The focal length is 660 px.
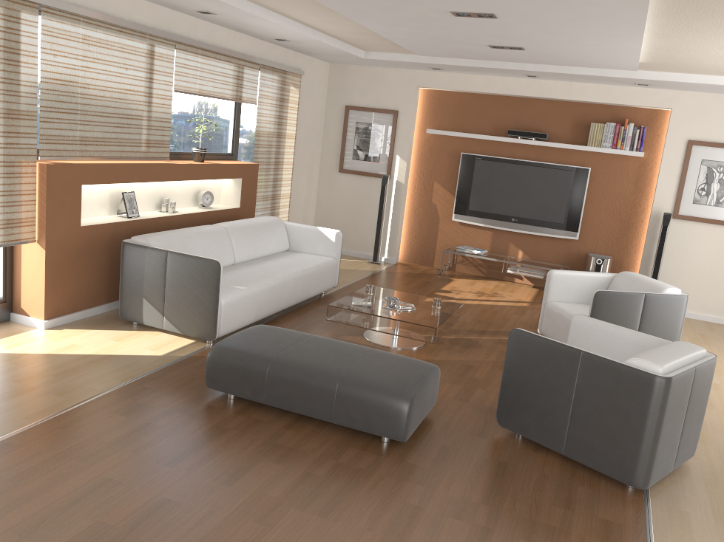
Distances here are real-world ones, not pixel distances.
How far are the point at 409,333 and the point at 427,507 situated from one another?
7.03ft

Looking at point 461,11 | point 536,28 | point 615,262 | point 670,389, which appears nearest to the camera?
point 670,389

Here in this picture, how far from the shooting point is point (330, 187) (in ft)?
29.3

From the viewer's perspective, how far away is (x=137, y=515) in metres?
2.75

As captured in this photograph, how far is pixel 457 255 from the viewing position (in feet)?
28.5

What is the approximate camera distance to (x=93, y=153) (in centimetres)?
507

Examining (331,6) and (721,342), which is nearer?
(331,6)

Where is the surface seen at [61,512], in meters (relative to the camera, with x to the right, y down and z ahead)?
(-1.24, 0.99, 2.71)

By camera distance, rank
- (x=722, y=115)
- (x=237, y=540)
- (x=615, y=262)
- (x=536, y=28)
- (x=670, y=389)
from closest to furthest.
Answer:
(x=237, y=540) → (x=670, y=389) → (x=536, y=28) → (x=722, y=115) → (x=615, y=262)

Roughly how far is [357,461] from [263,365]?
79cm

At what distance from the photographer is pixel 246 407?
12.7 feet

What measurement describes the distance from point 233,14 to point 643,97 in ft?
15.2

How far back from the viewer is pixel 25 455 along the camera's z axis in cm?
311

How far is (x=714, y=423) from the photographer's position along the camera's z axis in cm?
445

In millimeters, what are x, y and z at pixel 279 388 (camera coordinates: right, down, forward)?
(-471, 666, 3736)

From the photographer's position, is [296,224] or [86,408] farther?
[296,224]

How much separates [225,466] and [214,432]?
364 millimetres

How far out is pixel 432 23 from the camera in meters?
4.84

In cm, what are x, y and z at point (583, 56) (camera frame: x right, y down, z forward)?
(190, -184, 559)

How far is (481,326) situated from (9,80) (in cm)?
431

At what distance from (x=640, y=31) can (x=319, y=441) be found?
3307mm

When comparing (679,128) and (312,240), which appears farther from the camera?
(679,128)

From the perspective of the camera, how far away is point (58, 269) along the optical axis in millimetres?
4854
